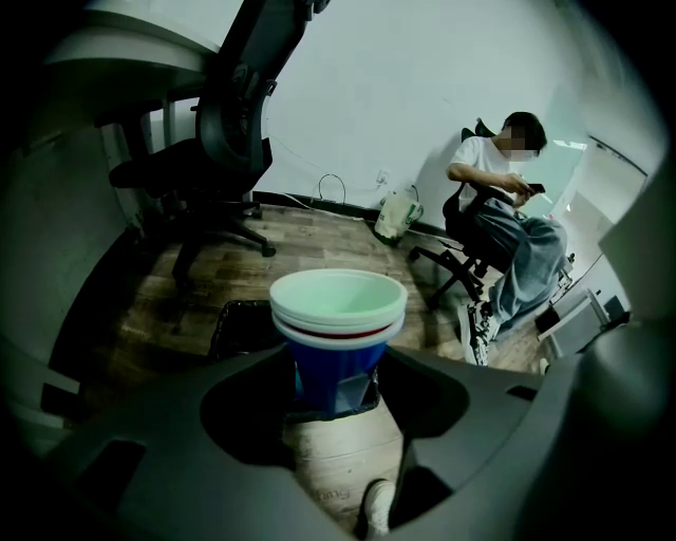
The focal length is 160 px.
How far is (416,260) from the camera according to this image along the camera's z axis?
1.08 meters

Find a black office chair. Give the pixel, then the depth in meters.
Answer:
(227, 136), 0.327 meters

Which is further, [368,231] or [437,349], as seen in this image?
[368,231]

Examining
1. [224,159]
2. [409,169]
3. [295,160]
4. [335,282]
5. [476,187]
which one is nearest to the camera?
[335,282]

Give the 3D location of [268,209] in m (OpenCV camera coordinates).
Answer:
(-0.472, -0.411, 1.009)

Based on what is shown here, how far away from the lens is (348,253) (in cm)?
91.2

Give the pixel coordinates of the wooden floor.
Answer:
(338, 454)

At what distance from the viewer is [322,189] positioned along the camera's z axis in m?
1.05

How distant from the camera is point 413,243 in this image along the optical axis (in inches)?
48.83

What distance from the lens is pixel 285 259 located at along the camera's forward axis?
75.0cm

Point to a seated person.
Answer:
[496,206]

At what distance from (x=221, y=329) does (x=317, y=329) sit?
0.848 ft

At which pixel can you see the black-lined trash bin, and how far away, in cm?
(242, 329), 28.2 cm

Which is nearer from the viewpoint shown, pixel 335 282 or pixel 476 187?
pixel 335 282

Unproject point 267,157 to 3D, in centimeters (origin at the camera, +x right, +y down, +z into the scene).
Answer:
(-28.0, -44.8, 53.5)

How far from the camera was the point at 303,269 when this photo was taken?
736 mm

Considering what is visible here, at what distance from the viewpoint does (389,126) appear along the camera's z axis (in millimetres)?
774

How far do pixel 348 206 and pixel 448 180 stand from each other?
0.89m

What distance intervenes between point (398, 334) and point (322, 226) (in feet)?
2.55

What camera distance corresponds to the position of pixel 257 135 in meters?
0.39

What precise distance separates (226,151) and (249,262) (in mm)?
471
